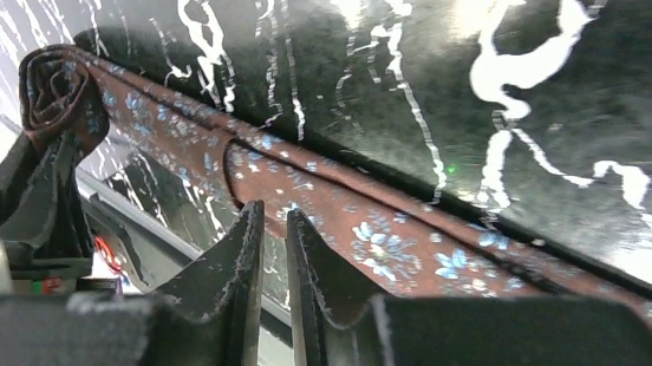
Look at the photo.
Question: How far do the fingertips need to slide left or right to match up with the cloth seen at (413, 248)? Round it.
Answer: 0.05 m right.

